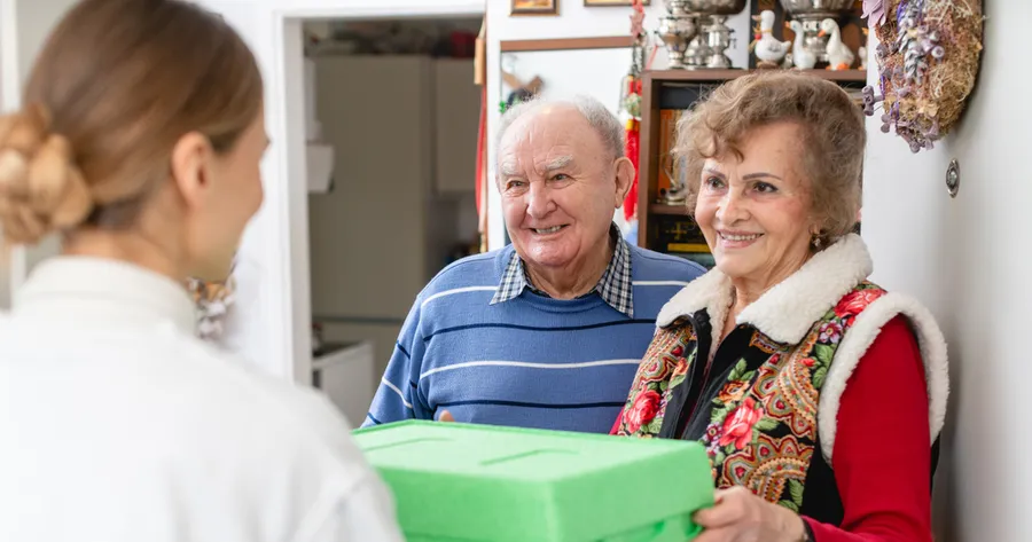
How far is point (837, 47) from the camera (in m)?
3.566
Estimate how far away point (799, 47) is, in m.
3.607
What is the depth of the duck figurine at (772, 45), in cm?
365.6
